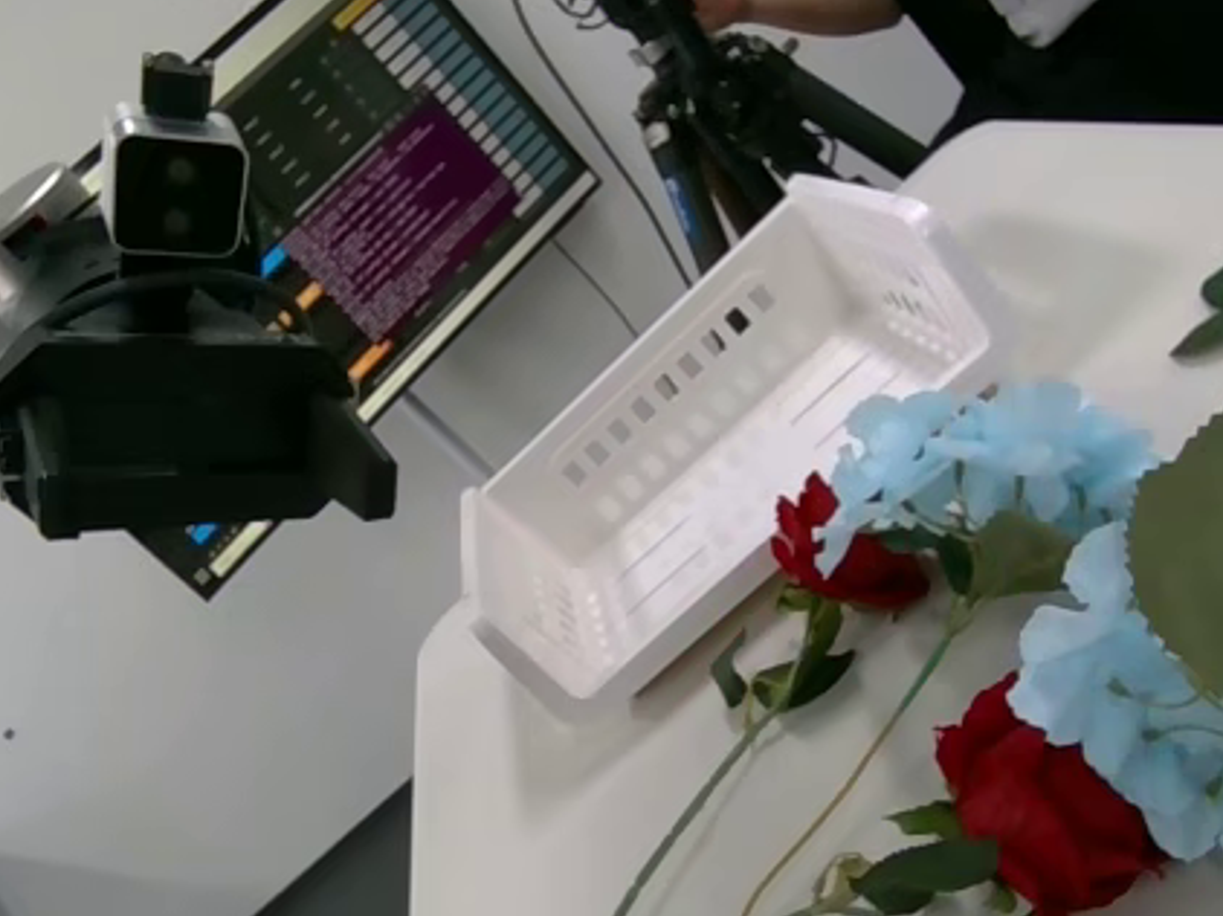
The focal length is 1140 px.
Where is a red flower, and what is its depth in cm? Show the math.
Location: (1056, 830)
Edges: (996, 844), (1086, 766)
Size in pixels = √((1086 − 996)² + (844 − 766)²) = 119 px
Real size ≈ 3.8 cm
Depth = focal length × real size ÷ size in pixels = 1140 × 3.8 ÷ 119 = 36.4 cm
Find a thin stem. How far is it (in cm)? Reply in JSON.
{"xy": [682, 821], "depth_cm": 60.6}
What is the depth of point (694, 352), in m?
0.878
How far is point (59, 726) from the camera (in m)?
2.738
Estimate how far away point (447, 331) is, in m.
2.186
